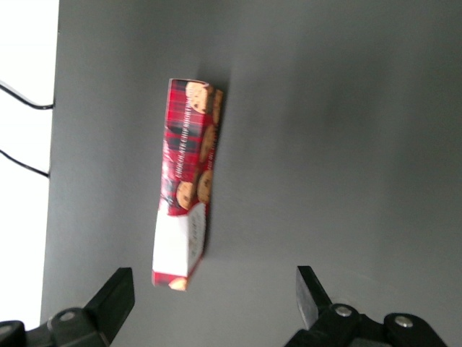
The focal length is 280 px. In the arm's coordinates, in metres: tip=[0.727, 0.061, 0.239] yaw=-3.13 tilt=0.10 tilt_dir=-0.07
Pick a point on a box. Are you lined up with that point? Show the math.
Box: pixel (186, 184)
Going straight down, the gripper lands at: (239, 189)
Offset right in the image ≈ -0.051 m
Offset up in the image ≈ 0.023 m
Image right, in the arm's axes = (cos(yaw), sin(yaw)) = (cos(-3.13), sin(-3.13)) = (-1.000, -0.012)
Image up, in the arm's axes = (-sin(yaw), cos(yaw)) = (0.012, -1.000)
Move = offset right × image right + offset up × image up = -0.051 × (-1.000, -0.012) + 0.023 × (0.012, -1.000) = (0.051, -0.022) m
Target = tip + move = (0.727, 0.061) + (0.051, -0.022) = (0.778, 0.039) m
Distance to move = √(0.051² + (-0.022)²) = 0.056 m
Lined up (within 0.02 m)? 0.056 ≥ 0.02, so no
